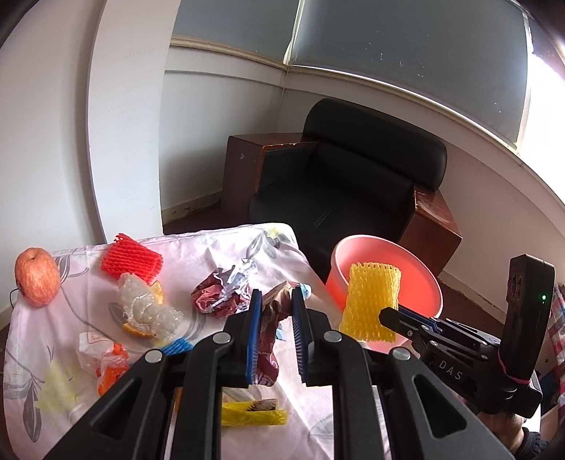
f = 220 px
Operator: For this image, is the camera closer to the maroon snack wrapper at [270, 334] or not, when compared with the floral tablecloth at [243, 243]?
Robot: Yes
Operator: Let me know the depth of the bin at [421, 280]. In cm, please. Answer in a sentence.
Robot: The bin at [421, 280] sits 38.4cm from the camera.
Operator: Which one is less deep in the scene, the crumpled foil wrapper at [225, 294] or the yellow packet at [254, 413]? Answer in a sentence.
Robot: Between the crumpled foil wrapper at [225, 294] and the yellow packet at [254, 413], the lens is nearest to the yellow packet.
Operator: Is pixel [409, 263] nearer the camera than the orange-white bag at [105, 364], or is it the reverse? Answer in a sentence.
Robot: Between the orange-white bag at [105, 364] and pixel [409, 263], the nearer to the camera turns out to be the orange-white bag at [105, 364].
